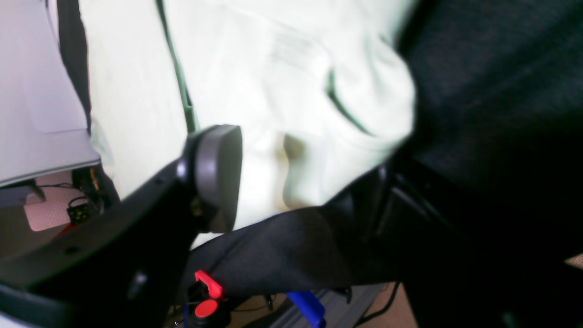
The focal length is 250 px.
Estimate the distance that separates the spot at pixel column 55, row 79 and the spot at pixel column 74, row 129.
A: 128 cm B: 60 cm C: 28 cm D: 13 cm

D

Compute the depth of the spot at pixel column 45, row 81 in camera coordinates.
A: 61 cm B: 146 cm C: 226 cm D: 94 cm

A

Camera-to-spot at pixel column 55, row 79 range?
A: 119 cm B: 61 cm C: 16 cm D: 32 cm

B

